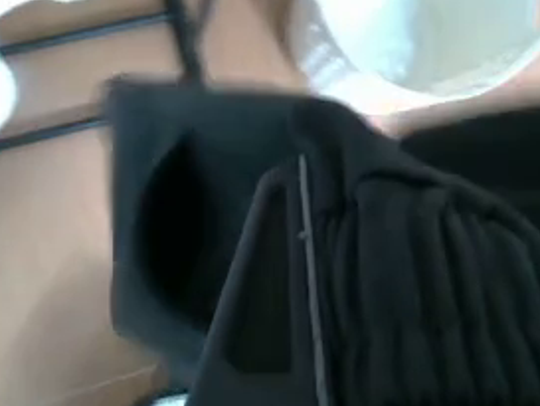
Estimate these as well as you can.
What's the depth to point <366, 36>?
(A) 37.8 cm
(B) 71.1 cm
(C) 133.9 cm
C
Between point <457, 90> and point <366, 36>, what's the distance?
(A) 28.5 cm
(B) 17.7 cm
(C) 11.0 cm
A
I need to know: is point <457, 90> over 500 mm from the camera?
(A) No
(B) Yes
B
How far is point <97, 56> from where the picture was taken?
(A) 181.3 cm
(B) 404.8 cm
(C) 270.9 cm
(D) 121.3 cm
D
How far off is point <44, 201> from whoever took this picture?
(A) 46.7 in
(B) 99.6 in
A
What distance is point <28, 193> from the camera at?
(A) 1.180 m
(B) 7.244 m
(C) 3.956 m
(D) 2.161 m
A
